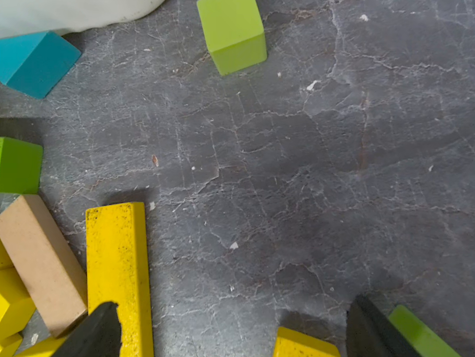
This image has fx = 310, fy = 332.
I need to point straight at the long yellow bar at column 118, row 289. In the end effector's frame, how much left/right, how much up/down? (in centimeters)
Left 6.0 cm, down 4.6 cm.
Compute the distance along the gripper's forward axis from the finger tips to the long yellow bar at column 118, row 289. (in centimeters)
Around 5.2 cm.
